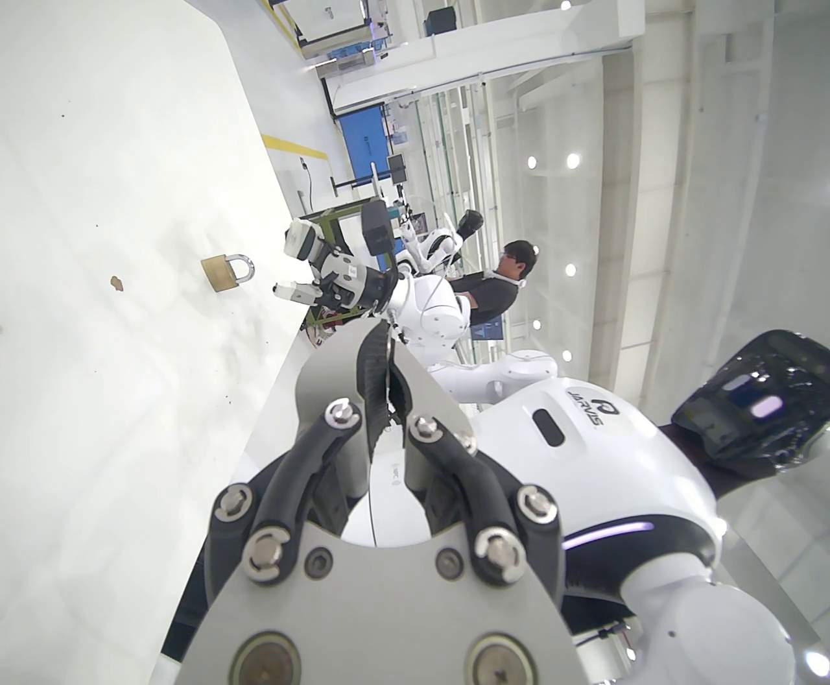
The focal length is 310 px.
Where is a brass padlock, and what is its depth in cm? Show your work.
Position in the image: (217, 267)
Edges: (225, 255), (234, 287)
Span in the image = √((234 - 225)² + (287 - 255)²) = 33 px
Physical span ≈ 4.3 cm
Depth = focal length · physical span / span in the image = 310 · 4.3 / 33 = 40.4 cm
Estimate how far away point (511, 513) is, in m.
0.073
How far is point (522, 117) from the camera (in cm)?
471.0
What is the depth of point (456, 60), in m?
3.481
